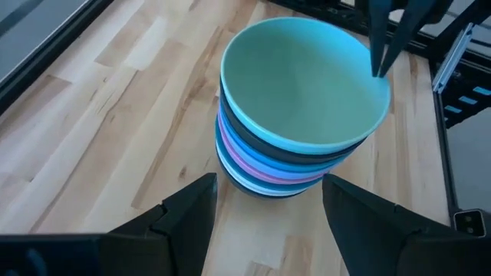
Lining up the fingers on the glossy round teal bowl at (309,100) means moving them 0.05m right and 0.01m up.
From the viewpoint of this photo, the glossy round teal bowl is 0.26m away.
